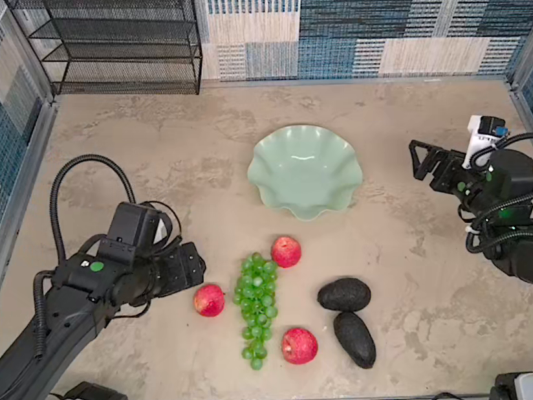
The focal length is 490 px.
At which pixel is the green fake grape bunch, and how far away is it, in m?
(256, 292), 0.851 m
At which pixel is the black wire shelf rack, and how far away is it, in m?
(99, 21), 1.129 m
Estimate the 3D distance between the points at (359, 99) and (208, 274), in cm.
55.6
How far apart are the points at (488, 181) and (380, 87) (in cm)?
53.9
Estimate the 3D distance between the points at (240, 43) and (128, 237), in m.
0.66
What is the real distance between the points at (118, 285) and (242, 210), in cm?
45.6
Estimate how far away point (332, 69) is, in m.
1.26
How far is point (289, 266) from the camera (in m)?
0.91
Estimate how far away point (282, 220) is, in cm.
94.7
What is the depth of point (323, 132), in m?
1.06
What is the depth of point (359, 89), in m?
1.24
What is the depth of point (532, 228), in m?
0.68
